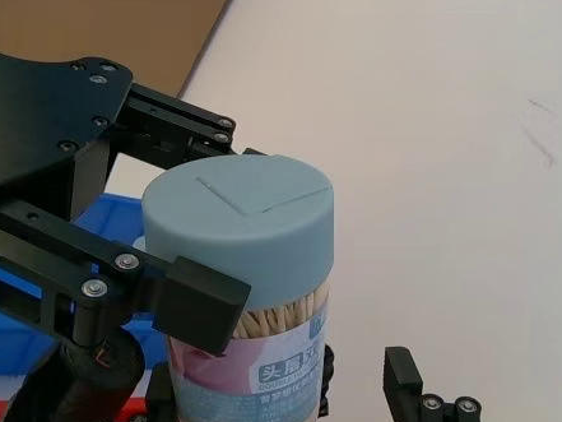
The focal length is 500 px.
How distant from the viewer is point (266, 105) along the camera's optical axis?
2.245 ft

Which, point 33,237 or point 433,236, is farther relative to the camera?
point 433,236

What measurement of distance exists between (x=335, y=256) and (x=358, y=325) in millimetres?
79

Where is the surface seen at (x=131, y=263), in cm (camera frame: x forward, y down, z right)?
(10.8, 1.1, -3.2)

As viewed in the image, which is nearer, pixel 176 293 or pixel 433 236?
pixel 176 293

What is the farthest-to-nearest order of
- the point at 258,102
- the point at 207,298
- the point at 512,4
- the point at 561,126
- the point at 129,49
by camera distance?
the point at 129,49 → the point at 258,102 → the point at 512,4 → the point at 561,126 → the point at 207,298

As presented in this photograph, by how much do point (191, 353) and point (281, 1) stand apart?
65.1 centimetres

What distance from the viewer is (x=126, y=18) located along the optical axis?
74.9 centimetres

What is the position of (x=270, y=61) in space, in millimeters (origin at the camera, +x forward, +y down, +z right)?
(695, -206, -14)

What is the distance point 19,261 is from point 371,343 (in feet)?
1.384

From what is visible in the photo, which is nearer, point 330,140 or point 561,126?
point 561,126

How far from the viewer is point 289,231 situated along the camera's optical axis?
0.408 ft

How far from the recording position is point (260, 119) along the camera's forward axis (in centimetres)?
69.2

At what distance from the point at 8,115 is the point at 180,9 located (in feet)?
2.322

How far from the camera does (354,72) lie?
565 millimetres

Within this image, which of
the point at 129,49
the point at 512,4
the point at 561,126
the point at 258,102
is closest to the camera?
the point at 561,126

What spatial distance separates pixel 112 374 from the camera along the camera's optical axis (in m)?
0.254

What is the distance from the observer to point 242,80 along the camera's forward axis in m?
0.744

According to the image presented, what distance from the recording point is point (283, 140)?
64.3cm

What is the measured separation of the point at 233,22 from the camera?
792 millimetres

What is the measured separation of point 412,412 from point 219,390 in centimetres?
5.5

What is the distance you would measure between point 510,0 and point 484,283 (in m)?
0.243

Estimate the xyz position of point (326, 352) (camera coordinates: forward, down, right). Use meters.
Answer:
(0.368, 0.104, 0.034)
